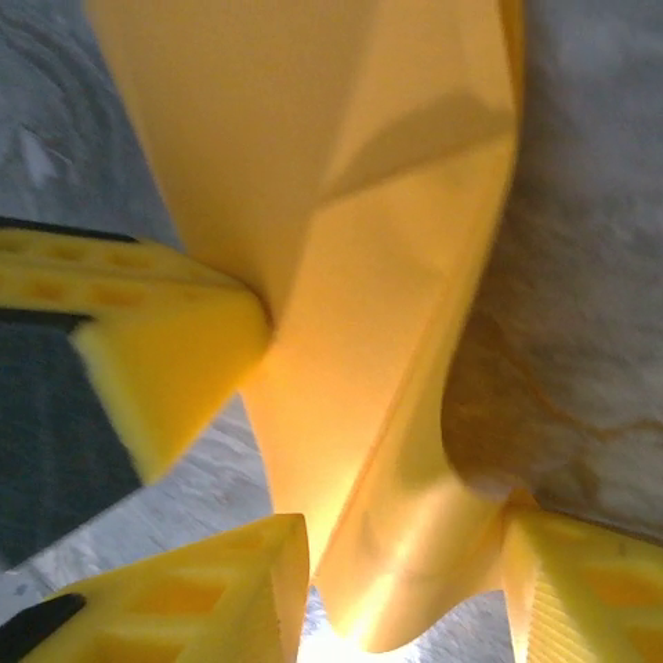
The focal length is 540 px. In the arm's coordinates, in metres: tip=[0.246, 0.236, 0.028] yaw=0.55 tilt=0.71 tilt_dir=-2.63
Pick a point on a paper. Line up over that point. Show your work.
Paper: at (355, 276)
Spot straight below the gripper: (422, 521)
Error right in the image ≈ -0.022 m
Error up in the image ≈ 0.039 m
Image right, in the arm's axes = (cos(yaw), sin(yaw)) = (cos(0.55), sin(0.55)) = (0.853, 0.523)
Image up, in the arm's axes = (-sin(yaw), cos(yaw)) = (-0.523, 0.853)
Move = error right × image right + error up × image up = -0.022 × (0.853, 0.523) + 0.039 × (-0.523, 0.853) = (-0.039, 0.022) m
New position = tip + move = (0.246, 0.236) + (-0.039, 0.022) = (0.207, 0.258) m
Distance to move = √((-0.039)² + 0.022²) = 0.045 m
Already lined up (within 0.02 m)? 0.045 ≥ 0.02, so no
